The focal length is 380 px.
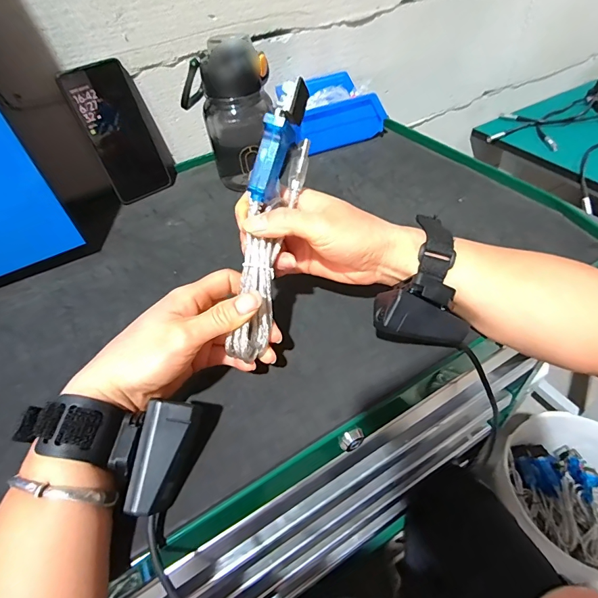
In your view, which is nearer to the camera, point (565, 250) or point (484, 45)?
point (565, 250)

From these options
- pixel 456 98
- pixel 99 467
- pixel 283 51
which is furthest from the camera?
pixel 456 98

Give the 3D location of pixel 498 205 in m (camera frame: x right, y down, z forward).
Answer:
(0.236, -0.110, 0.453)

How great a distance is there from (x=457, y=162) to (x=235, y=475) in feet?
1.564

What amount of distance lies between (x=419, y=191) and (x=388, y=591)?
96.8 centimetres

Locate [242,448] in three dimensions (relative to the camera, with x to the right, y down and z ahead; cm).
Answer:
(-4.2, 11.2, 28.7)

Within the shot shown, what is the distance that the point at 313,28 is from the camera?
56.8 centimetres

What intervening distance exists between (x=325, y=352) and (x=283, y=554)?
0.985 ft

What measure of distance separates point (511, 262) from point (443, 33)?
0.598m

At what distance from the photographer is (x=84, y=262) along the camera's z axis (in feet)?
1.505

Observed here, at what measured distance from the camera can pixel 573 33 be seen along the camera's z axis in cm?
85.5

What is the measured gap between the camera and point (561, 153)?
761mm

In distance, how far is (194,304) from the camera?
0.278 meters

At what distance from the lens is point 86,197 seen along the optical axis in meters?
0.514

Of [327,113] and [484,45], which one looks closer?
[327,113]

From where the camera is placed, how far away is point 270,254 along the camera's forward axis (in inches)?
11.71

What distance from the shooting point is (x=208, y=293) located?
11.37 inches

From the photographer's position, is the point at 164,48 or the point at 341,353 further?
the point at 164,48

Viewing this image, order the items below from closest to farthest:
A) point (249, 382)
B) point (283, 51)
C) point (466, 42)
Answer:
1. point (249, 382)
2. point (283, 51)
3. point (466, 42)

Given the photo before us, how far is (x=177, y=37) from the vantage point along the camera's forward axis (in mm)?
488

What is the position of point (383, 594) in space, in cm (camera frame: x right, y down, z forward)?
(20.5, 72.0, 93.2)

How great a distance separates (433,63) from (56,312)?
75.2 cm

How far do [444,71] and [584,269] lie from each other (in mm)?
611
